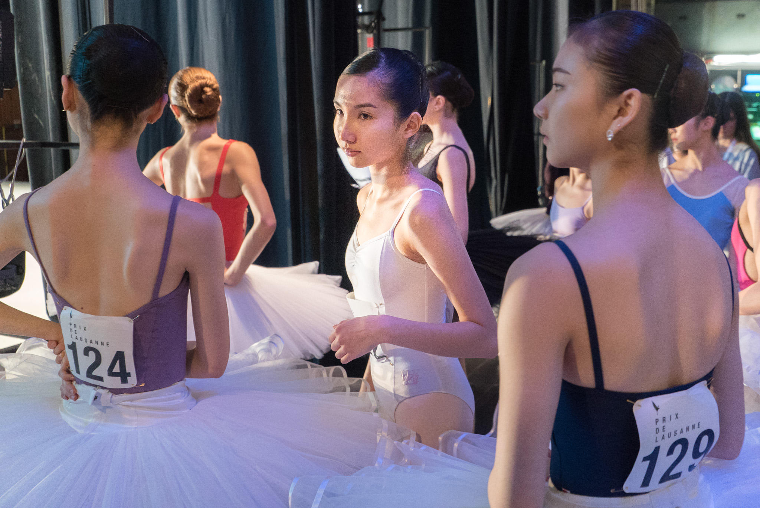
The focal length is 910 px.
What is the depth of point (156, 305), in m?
1.563
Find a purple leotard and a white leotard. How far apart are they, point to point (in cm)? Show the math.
Purple leotard: pixel (148, 323), depth ≈ 156.5 cm
White leotard: pixel (405, 303), depth ≈ 167.5 cm
Offset in the image plane ≈ 44.4 cm
Depth offset = 167.5 - 156.5 = 11.0 cm
Total distance = √(offset in the image plane² + depth offset²) = √(44.4² + 11.0²) = 45.7 cm
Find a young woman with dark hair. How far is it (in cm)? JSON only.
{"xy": [404, 258], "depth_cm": 165.3}
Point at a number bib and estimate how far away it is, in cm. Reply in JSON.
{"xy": [672, 436], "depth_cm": 120.9}
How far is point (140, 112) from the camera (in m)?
1.545
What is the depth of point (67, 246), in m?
1.537
